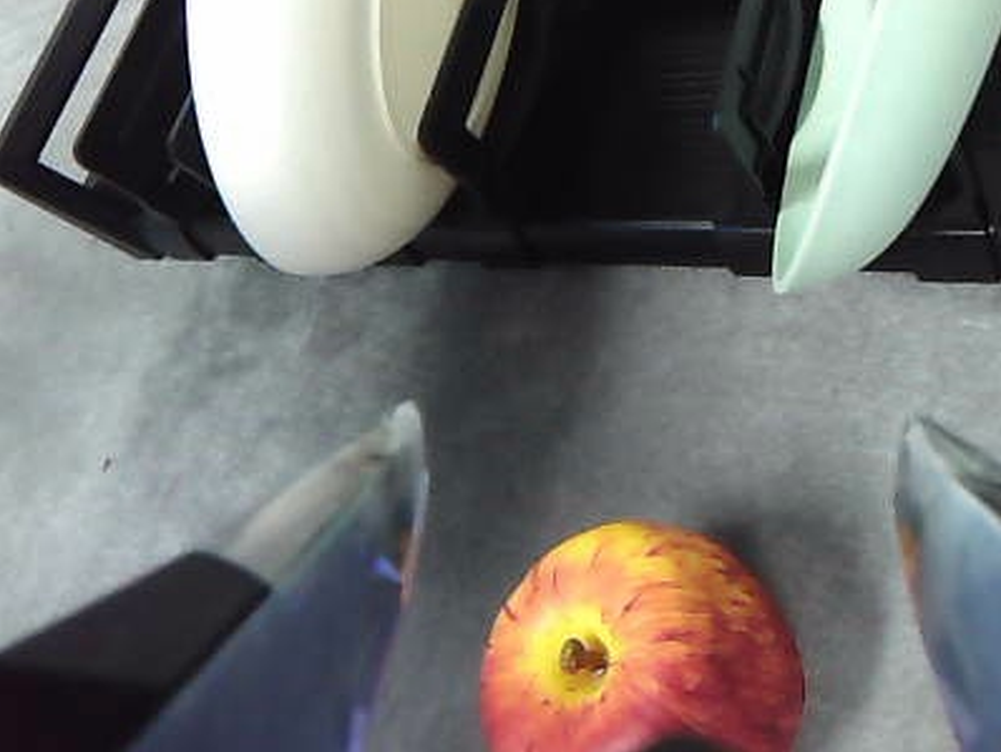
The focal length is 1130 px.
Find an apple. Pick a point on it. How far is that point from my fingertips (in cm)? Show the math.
Where the fingertips would meet: at (660, 446), depth ≈ 13.4 cm
Apple: at (637, 640), depth ≈ 24.9 cm
Forward = object depth − fingertip depth = 24.9 − 13.4 = 11.5 cm
Right of the fingertips ≈ -0.5 cm
Down from the fingertips ≈ 6.5 cm
Straight-line distance = √(forward² + right² + down²) = √(11.5² + (-0.5)² + 6.5²) = 13.2 cm
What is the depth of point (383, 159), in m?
0.317
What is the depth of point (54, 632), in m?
0.083
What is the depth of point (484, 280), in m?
0.407
